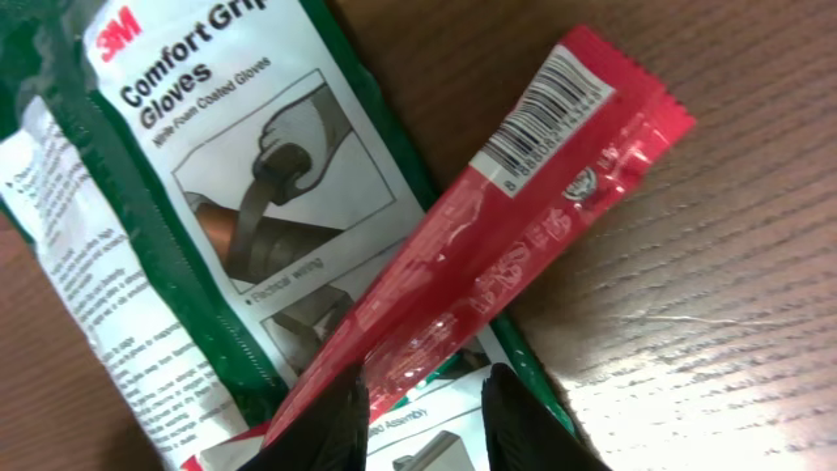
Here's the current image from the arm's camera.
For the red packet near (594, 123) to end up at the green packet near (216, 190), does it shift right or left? left
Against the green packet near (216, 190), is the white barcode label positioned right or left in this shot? right
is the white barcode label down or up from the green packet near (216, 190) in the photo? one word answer up
